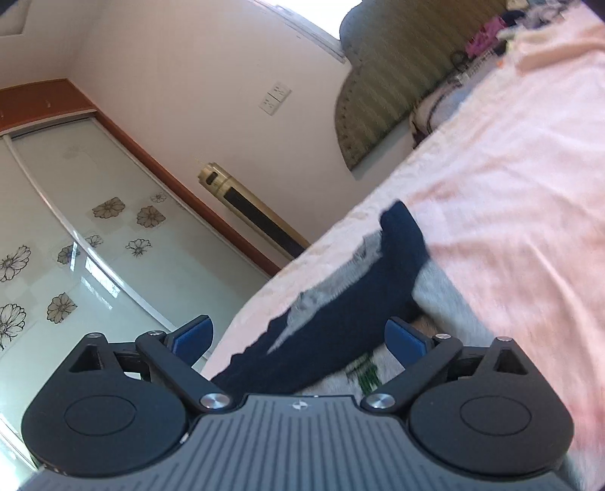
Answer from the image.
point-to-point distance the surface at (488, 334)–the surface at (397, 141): 126.2 cm.
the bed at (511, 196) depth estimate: 18.5 cm.
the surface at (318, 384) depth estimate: 24.9 cm.
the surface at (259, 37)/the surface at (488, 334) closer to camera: The surface at (488, 334).
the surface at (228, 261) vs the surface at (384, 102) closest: The surface at (384, 102).
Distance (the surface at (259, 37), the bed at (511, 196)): 142.8 cm.
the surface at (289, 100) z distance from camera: 122.5 cm.
